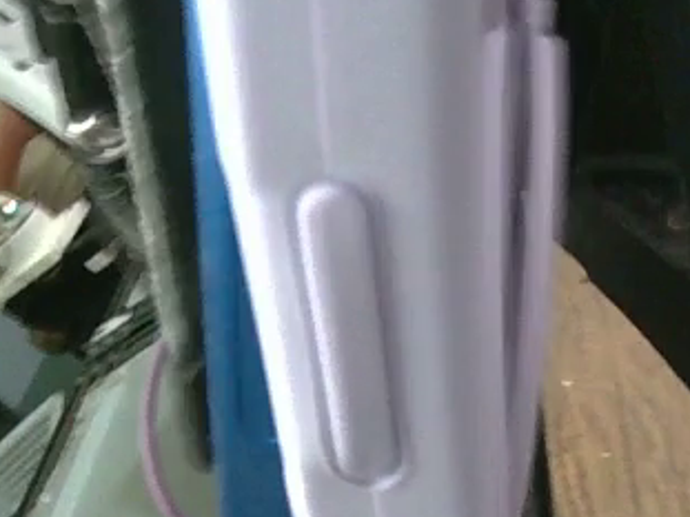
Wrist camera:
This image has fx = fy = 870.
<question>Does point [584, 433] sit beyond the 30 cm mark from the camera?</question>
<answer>Yes.</answer>
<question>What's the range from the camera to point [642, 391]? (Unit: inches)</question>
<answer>About 17 in.</answer>
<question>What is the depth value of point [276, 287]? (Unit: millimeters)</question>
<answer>About 50 mm.</answer>
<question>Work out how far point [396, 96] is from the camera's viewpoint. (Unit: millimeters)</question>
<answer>About 45 mm.</answer>
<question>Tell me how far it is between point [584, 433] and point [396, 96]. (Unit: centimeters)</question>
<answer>About 43 cm.</answer>
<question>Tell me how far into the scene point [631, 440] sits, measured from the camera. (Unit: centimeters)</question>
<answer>About 42 cm.</answer>
